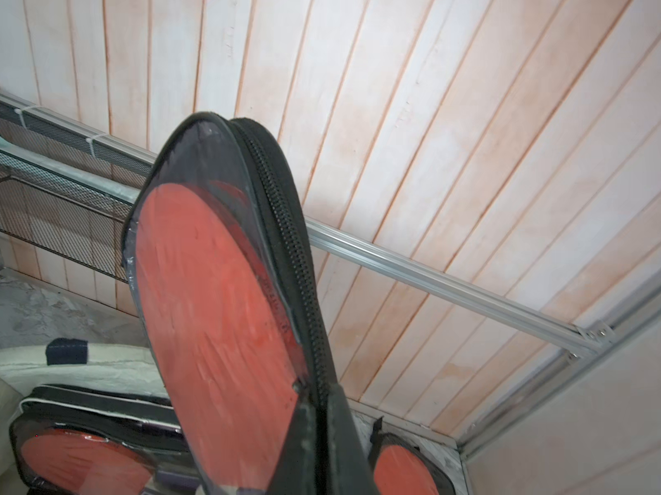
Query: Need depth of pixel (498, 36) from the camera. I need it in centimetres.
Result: 33.3
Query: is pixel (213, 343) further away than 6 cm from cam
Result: yes
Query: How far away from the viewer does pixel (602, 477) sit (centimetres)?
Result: 45.9
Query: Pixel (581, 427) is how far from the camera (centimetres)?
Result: 51.0
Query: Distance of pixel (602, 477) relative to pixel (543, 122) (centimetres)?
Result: 53.7
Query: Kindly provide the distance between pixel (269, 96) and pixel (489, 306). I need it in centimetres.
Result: 48.3
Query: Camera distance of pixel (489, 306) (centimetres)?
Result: 49.0
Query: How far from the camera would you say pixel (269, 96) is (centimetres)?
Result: 40.0
